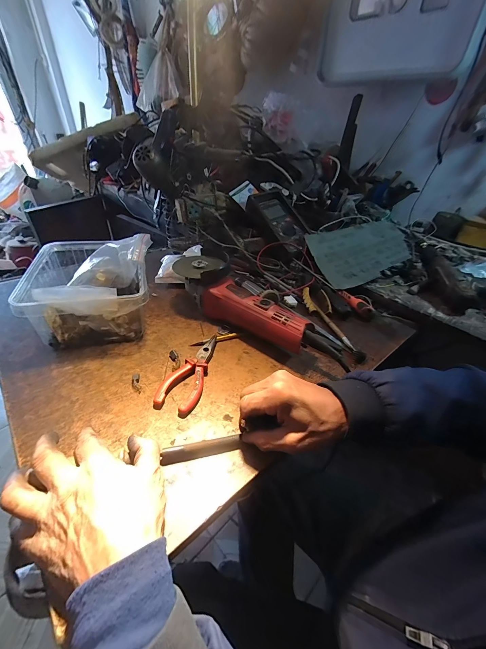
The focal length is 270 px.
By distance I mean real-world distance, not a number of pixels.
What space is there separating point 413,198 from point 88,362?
103.5 cm

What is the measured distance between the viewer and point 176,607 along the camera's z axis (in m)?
0.18

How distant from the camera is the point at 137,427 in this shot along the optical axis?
31.9 cm

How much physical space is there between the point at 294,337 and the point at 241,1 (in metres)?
1.48

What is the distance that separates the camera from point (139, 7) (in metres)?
1.64

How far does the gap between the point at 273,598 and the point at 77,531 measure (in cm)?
45.1

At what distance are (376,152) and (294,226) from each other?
522 mm

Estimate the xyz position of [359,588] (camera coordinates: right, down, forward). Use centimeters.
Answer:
(13.0, 29.2, 29.4)

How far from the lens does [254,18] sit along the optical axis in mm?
1026

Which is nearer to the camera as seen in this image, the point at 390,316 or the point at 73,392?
the point at 73,392

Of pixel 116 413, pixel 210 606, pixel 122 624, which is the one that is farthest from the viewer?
pixel 210 606

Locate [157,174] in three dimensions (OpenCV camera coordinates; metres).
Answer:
(-0.179, -0.312, 0.553)

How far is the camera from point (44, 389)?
1.124 feet

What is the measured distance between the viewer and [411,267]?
25.75 inches

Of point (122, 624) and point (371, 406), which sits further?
point (371, 406)

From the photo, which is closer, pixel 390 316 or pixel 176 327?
pixel 176 327

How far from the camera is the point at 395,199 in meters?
0.90

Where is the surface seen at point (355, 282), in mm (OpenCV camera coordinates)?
(246, -92, 580)

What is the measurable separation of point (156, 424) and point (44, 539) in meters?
0.14

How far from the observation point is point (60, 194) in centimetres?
184.6

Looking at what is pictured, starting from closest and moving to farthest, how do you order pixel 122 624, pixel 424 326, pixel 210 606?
pixel 122 624 → pixel 210 606 → pixel 424 326

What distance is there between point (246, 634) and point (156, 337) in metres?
0.45

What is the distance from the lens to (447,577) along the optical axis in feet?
0.80
